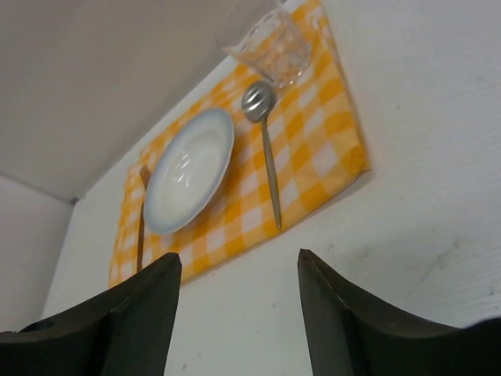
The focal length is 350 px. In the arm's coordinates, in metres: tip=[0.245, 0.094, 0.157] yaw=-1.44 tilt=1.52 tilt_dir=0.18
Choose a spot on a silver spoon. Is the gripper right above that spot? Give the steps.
Silver spoon: at (258, 99)
Where the gripper would land: (391, 330)
Offset right in the image ≈ -0.079 m
Offset up in the image ≈ 0.290 m
Image right, in the arm's axes = (cos(yaw), sin(yaw)) = (cos(-1.44), sin(-1.44)) = (0.130, -0.991)
Image up, in the arm's axes = (-sin(yaw), cos(yaw)) = (0.991, 0.130)
Move = offset right · image right + offset up · image up = -0.079 · (0.130, -0.991) + 0.290 · (0.991, 0.130) = (0.277, 0.116) m
Target = tip + move = (0.245, 0.094) + (0.277, 0.116) = (0.522, 0.210) m
Length of the move = √(0.277² + 0.116²) = 0.300 m
Lined up (within 0.02 m)? 0.300 ≥ 0.02, so no
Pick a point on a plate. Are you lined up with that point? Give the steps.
Plate: at (187, 176)
Where the gripper would land: (391, 330)
Offset right in the image ≈ -0.218 m
Offset up in the image ≈ 0.255 m
Image right, in the arm's axes = (cos(yaw), sin(yaw)) = (cos(-1.44), sin(-1.44)) = (0.130, -0.991)
Image up, in the arm's axes = (-sin(yaw), cos(yaw)) = (0.991, 0.130)
Move = offset right · image right + offset up · image up = -0.218 · (0.130, -0.991) + 0.255 · (0.991, 0.130) = (0.224, 0.249) m
Target = tip + move = (0.245, 0.094) + (0.224, 0.249) = (0.469, 0.343) m
Length of the move = √(0.224² + 0.249²) = 0.335 m
Lined up (within 0.02 m)? 0.335 ≥ 0.02, so no
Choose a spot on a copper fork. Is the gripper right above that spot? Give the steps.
Copper fork: at (140, 239)
Where the gripper would land: (391, 330)
Offset right in the image ≈ -0.336 m
Offset up in the image ≈ 0.207 m
Image right, in the arm's axes = (cos(yaw), sin(yaw)) = (cos(-1.44), sin(-1.44)) = (0.130, -0.991)
Image up, in the arm's axes = (-sin(yaw), cos(yaw)) = (0.991, 0.130)
Move = offset right · image right + offset up · image up = -0.336 · (0.130, -0.991) + 0.207 · (0.991, 0.130) = (0.161, 0.360) m
Target = tip + move = (0.245, 0.094) + (0.161, 0.360) = (0.406, 0.454) m
Length of the move = √(0.161² + 0.360²) = 0.394 m
Lined up (within 0.02 m)? 0.394 ≥ 0.02, so no
